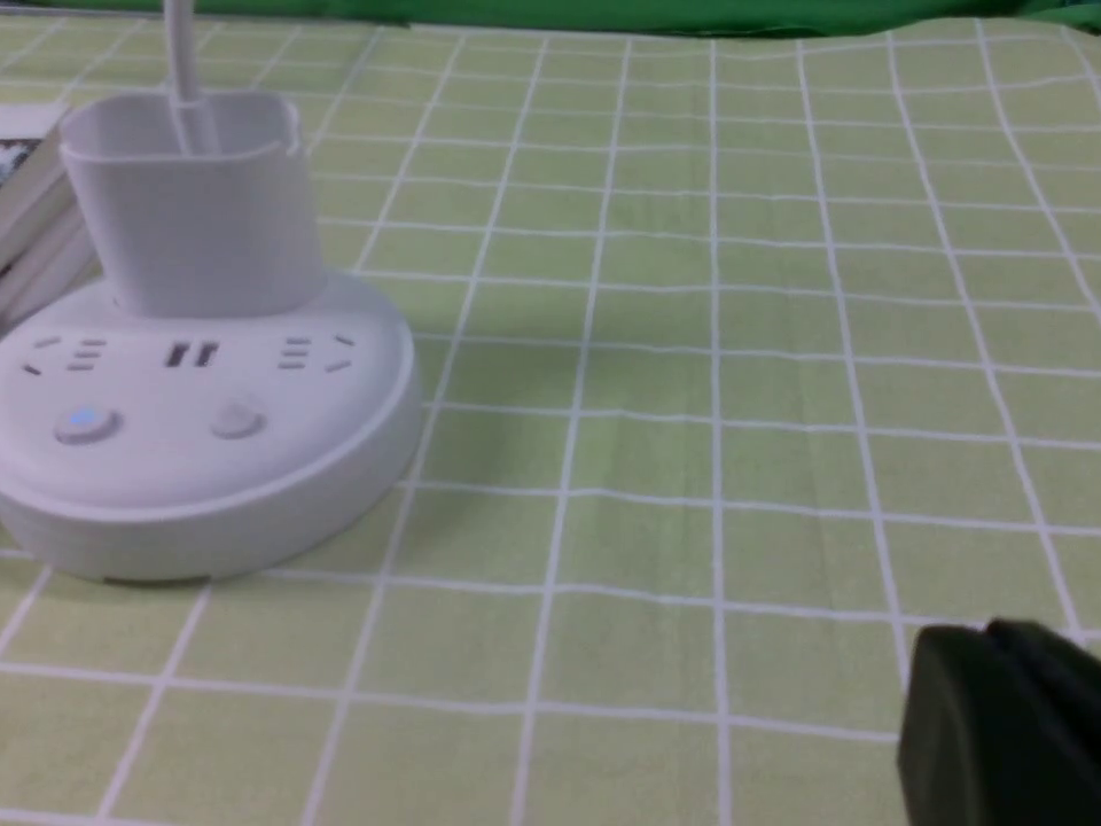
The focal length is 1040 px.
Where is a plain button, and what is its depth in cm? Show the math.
Pixel: (88, 422)
Opposite edges: (56, 425), (118, 425)
Span in pixels = 118 - 56 = 62 px
Actual span ~ 1.7 cm
Depth = focal length * actual span / span in pixels = 1040 * 1.7 / 62 = 28.5 cm
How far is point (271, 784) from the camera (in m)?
0.247
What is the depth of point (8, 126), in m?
0.418
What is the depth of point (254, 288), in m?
0.331
